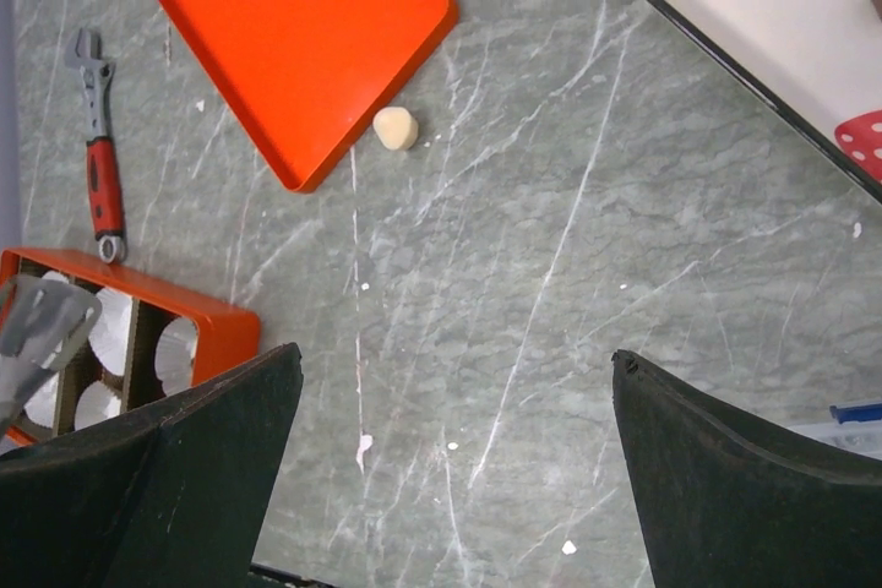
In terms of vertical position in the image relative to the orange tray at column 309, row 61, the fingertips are further down.
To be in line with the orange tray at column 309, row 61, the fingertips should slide 0.13 metres left.
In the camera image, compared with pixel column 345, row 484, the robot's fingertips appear higher.
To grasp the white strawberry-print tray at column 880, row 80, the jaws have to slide right.
